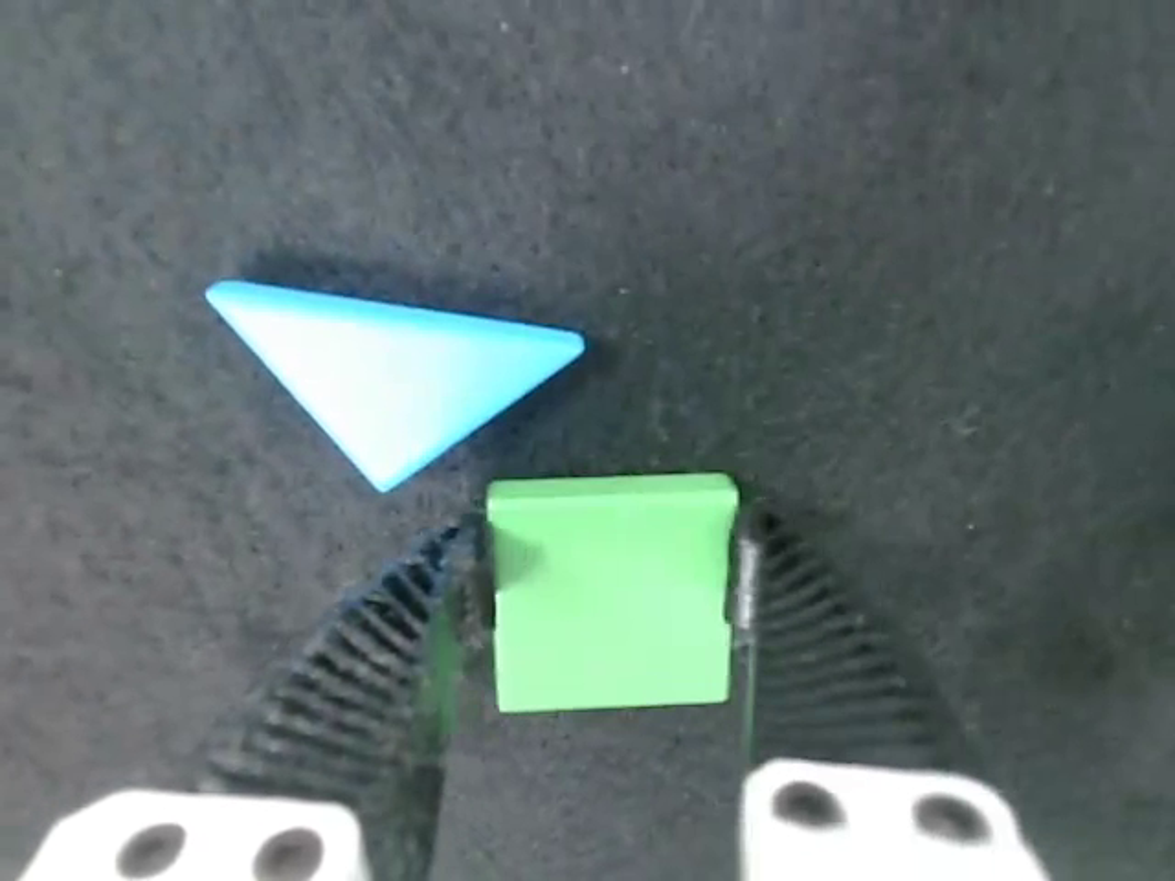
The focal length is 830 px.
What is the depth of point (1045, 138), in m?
0.107
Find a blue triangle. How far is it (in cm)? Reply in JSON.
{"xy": [395, 377], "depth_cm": 10.7}
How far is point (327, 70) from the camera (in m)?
0.103
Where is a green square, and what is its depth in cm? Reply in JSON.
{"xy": [610, 595], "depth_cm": 11.6}
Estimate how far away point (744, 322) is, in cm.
11.5
